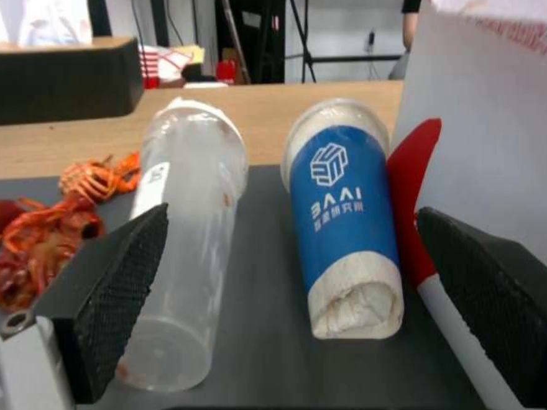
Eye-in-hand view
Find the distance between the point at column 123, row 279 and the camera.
0.086m
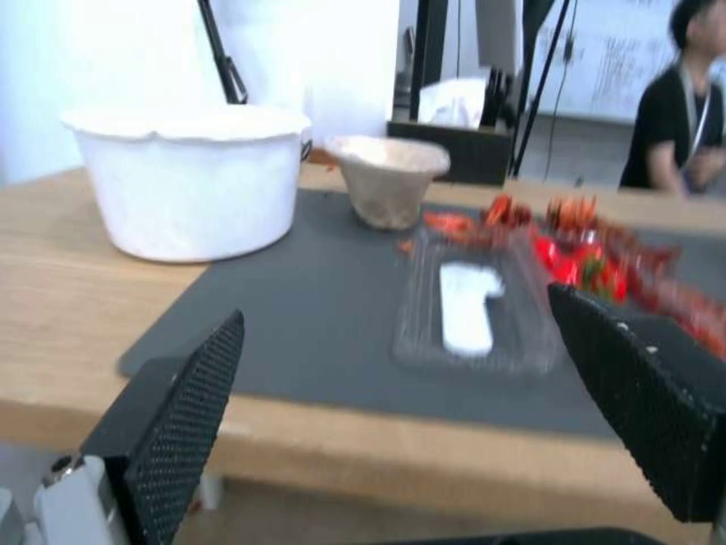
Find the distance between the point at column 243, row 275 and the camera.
0.323m
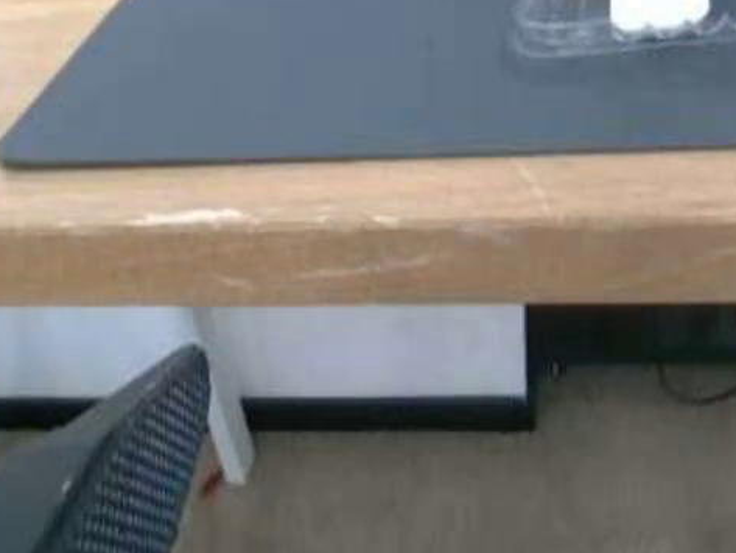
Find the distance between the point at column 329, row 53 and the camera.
0.276m
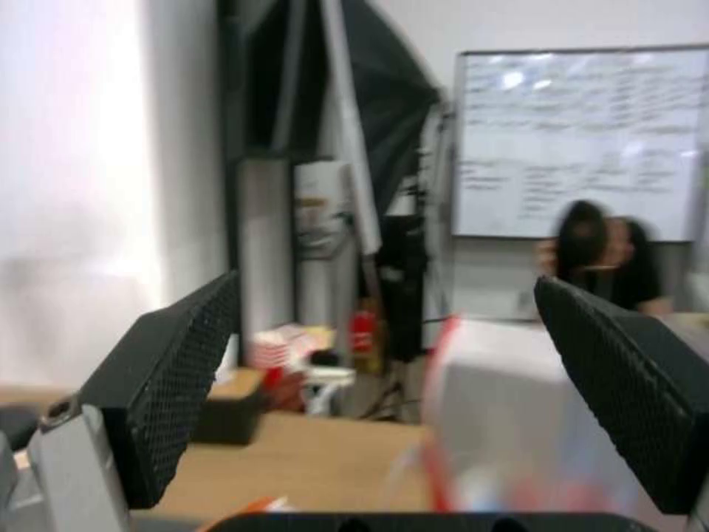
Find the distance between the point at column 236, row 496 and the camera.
0.565m
